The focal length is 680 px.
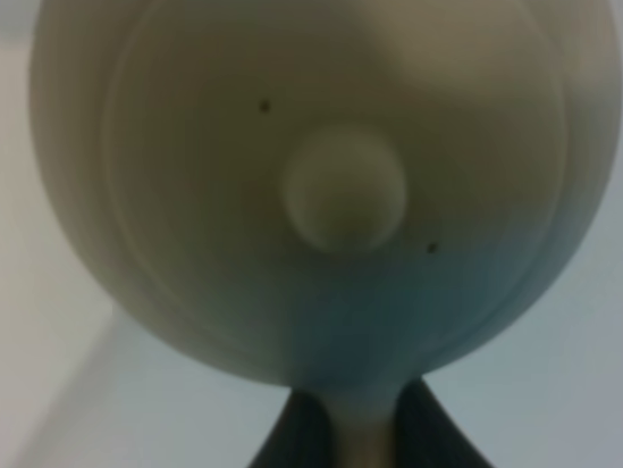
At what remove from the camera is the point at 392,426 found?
110 millimetres

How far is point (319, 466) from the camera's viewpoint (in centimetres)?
9.0

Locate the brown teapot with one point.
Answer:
[330,167]

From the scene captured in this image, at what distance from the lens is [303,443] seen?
93mm

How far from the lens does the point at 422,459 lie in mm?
89

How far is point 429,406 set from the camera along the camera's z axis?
0.337 feet

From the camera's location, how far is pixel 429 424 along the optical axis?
9.7 centimetres

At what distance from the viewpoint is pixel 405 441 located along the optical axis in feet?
0.32
